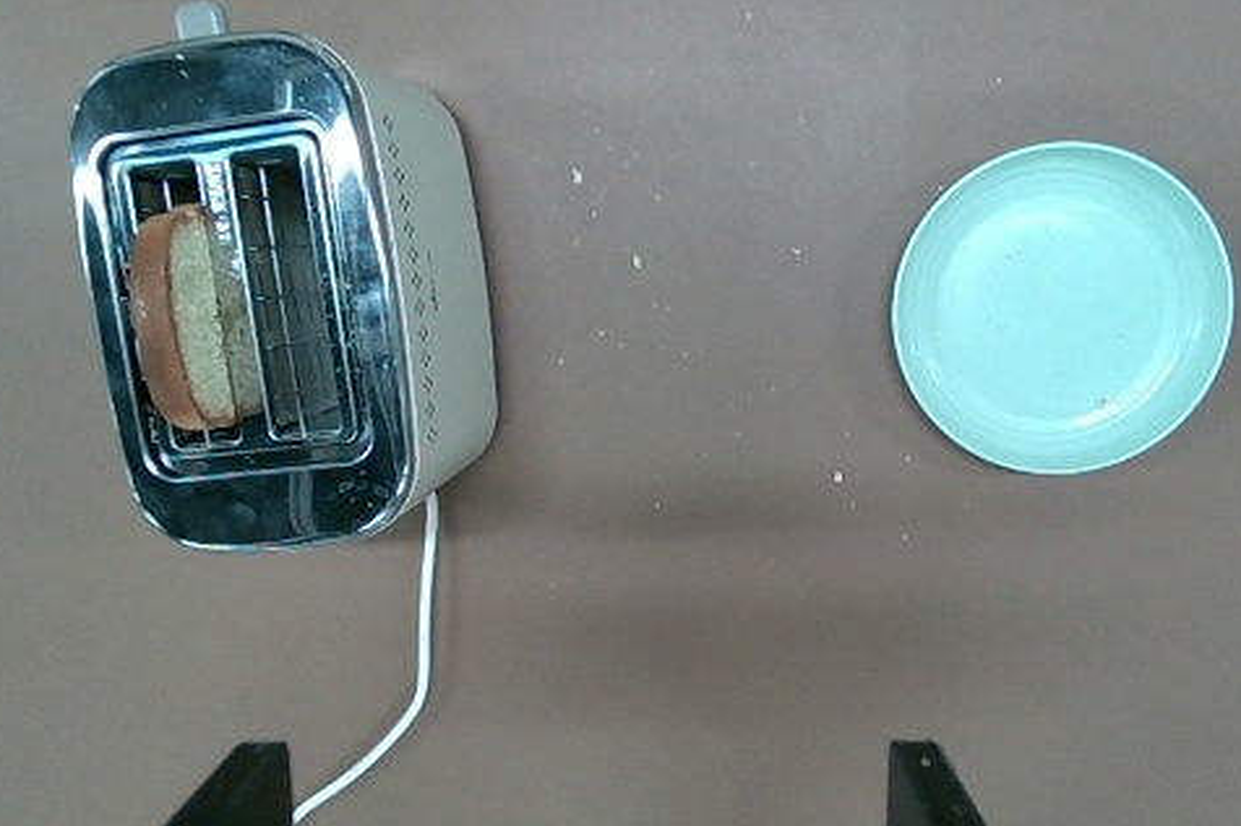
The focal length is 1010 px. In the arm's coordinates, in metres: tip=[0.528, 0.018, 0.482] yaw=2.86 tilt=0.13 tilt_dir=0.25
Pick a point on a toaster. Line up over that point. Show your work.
Toaster: pixel (327, 173)
Where the gripper would land: (731, 359)
Offset right in the picture ≈ -0.178 m
Offset up in the picture ≈ 0.112 m
Picture right, in the arm's axes = (cos(yaw), sin(yaw)) = (cos(2.86), sin(2.86)) = (-0.961, 0.278)
Picture up, in the arm's axes = (-sin(yaw), cos(yaw)) = (-0.278, -0.961)
Move = offset right × picture right + offset up × picture up = -0.178 × (-0.961, 0.278) + 0.112 × (-0.278, -0.961) = (0.140, -0.157) m
New position = tip + move = (0.528, 0.018) + (0.140, -0.157) = (0.668, -0.139) m
Distance to move = √(0.140² + (-0.157)²) = 0.210 m
Lined up before the move (within 0.02 m)? 0.210 ≥ 0.02, so no
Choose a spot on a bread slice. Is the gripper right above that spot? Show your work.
Bread slice: pixel (189, 306)
Where the gripper would land: (731, 359)
Offset right in the picture ≈ -0.232 m
Offset up in the picture ≈ 0.054 m
Picture right, in the arm's axes = (cos(yaw), sin(yaw)) = (cos(2.86), sin(2.86)) = (-0.961, 0.278)
Picture up, in the arm's axes = (-sin(yaw), cos(yaw)) = (-0.278, -0.961)
Move = offset right × picture right + offset up × picture up = -0.232 × (-0.961, 0.278) + 0.054 × (-0.278, -0.961) = (0.208, -0.116) m
New position = tip + move = (0.528, 0.018) + (0.208, -0.116) = (0.736, -0.098) m
Distance to move = √(0.208² + (-0.116)²) = 0.238 m
Lined up (within 0.02 m)? 0.238 ≥ 0.02, so no
